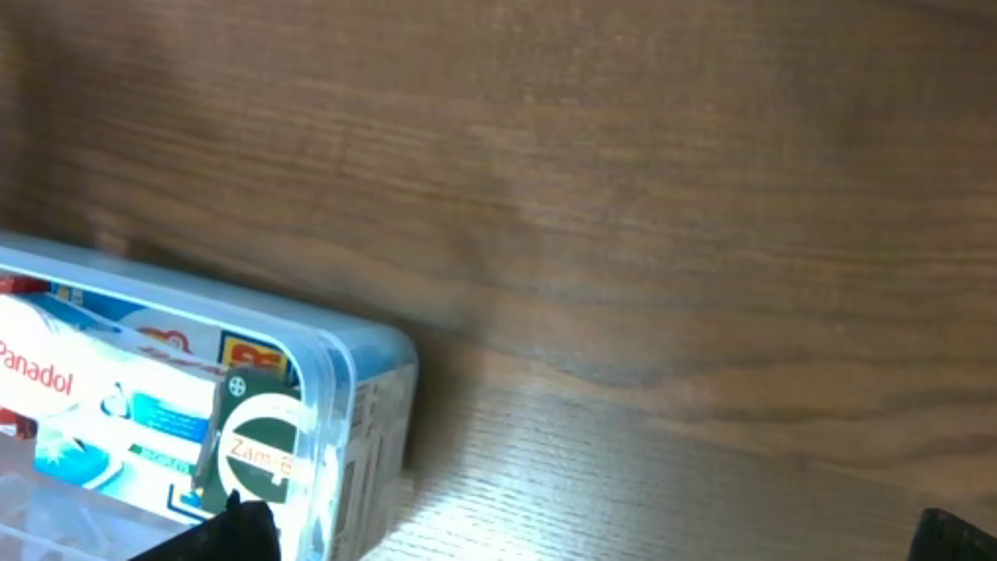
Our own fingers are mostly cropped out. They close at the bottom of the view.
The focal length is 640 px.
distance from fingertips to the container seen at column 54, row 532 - 14.2 in
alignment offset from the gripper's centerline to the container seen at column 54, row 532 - left by 10.8 in and down by 6.2 in
